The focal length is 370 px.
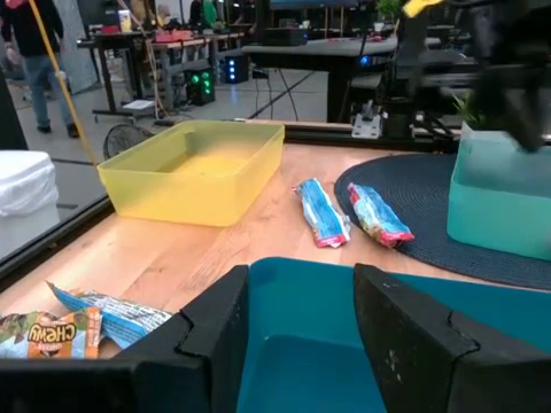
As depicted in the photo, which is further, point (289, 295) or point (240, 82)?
point (240, 82)

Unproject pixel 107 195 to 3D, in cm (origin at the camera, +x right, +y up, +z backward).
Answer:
(-22.9, 1.5, -49.7)

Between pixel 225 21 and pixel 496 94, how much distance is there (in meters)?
4.80

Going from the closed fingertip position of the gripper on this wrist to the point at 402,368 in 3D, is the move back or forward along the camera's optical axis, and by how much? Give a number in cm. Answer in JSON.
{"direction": "back", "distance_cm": 3.3}

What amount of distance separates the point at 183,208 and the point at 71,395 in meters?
0.42

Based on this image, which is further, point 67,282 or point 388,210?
point 388,210

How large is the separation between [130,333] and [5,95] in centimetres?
246.3

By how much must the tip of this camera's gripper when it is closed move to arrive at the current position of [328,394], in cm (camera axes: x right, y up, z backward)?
(2.9, -10.8, -14.3)

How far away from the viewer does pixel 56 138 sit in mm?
3683

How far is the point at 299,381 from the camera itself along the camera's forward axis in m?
0.26

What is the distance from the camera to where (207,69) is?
418.4cm

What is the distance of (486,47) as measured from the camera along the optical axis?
358 millimetres

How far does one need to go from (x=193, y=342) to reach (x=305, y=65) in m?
1.22

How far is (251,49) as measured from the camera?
1239mm

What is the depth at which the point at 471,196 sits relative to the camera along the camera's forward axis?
0.38 meters

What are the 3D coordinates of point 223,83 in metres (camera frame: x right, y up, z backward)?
(-0.690, 1.615, -4.852)

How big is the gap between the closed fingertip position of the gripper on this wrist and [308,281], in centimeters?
17.4

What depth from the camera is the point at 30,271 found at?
376 millimetres

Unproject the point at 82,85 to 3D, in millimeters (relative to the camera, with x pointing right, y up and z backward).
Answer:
(-2131, 1333, -4007)

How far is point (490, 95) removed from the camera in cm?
35.3

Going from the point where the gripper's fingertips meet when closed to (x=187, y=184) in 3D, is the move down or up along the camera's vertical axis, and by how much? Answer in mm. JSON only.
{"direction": "up", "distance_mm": 46}

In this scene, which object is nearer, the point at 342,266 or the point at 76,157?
the point at 342,266

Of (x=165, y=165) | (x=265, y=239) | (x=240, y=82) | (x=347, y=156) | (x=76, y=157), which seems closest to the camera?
(x=265, y=239)

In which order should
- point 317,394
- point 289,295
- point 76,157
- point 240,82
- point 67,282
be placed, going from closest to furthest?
point 317,394
point 289,295
point 67,282
point 76,157
point 240,82

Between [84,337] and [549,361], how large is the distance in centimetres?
30.3

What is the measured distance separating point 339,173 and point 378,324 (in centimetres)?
52.6

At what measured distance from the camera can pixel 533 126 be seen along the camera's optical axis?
33.8cm
